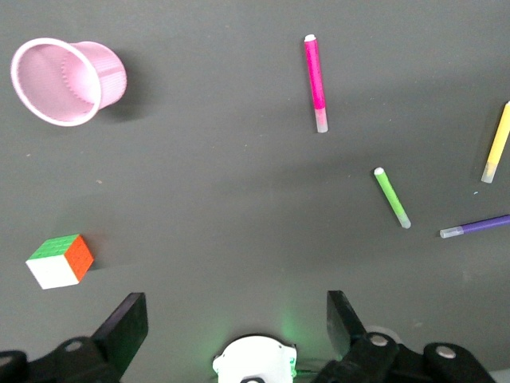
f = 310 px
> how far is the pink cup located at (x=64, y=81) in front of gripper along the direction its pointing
I'd say 238 millimetres.
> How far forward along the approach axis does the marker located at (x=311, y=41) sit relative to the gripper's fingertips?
The marker located at (x=311, y=41): 252 millimetres.
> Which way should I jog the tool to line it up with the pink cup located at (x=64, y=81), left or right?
Confirmed: left.
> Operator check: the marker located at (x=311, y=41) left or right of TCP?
My answer: right.
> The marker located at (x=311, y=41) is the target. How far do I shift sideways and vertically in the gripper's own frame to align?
Shift 79 millimetres right and 237 millimetres up.
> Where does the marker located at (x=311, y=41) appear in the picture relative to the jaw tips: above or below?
In the picture, the marker located at (x=311, y=41) is above the jaw tips.
